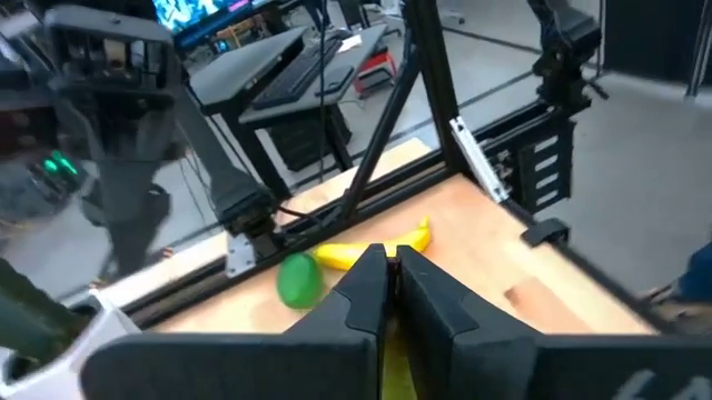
(1) For the point at [51, 255] and the point at [468, 35], whose distance to the camera is larger?
Solution: The point at [468, 35].
(2) How far away does the point at [51, 338] sit from the point where this was shot? Round it.
Solution: Around 0.4 metres.
(3) At what distance from the camera does the point at [474, 86] appear? Round it.
Solution: Around 2.6 metres.
